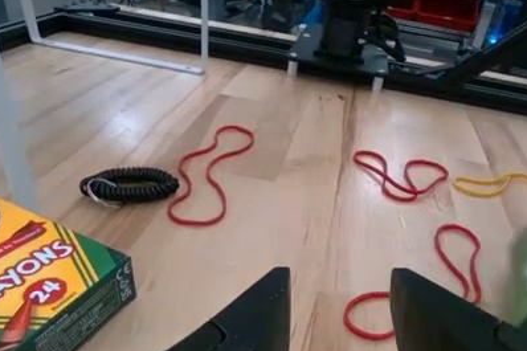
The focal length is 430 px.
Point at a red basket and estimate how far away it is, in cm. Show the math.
Pixel: (449, 11)
Edges: (417, 5), (478, 16)
Apparent size = √((478 − 417)² + (16 − 5)²) = 62 px
Physical size ≈ 49.7 cm
Depth = focal length × physical size ÷ apparent size = 430 × 49.7 ÷ 62 = 344.7 cm
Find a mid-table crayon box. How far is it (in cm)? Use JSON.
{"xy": [1, 286], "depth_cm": 17.7}
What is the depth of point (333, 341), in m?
0.213
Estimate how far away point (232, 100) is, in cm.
44.6
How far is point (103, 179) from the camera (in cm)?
28.1
